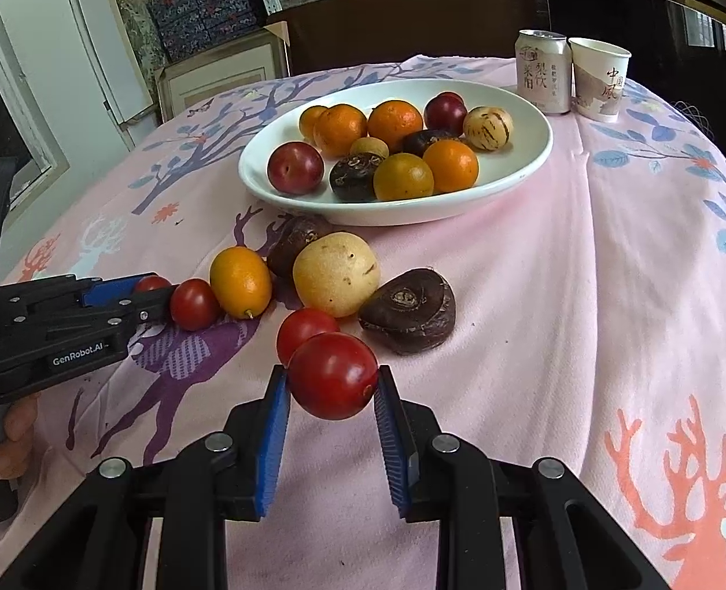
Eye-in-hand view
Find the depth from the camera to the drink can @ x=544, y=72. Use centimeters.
Approximately 27.8 centimeters.
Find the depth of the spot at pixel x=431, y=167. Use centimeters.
Approximately 21.1 centimeters.
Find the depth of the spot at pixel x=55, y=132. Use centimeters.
Approximately 83.3 centimeters.
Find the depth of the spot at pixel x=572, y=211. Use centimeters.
Approximately 20.5 centimeters.
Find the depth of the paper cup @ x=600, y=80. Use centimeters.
Approximately 25.2 centimeters.
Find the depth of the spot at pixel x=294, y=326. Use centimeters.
Approximately 15.6 centimeters.
